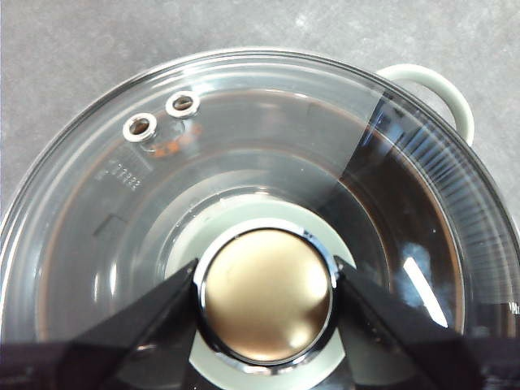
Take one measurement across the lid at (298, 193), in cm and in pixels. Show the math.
True span: about 21.2 cm
Endpoints: (17, 197), (496, 191)
Span in pixels = sqrt((496 - 17)^2 + (197 - 191)^2) = 479 px
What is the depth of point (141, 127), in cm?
17.6
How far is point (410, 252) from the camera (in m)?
0.177
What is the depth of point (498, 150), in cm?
34.1
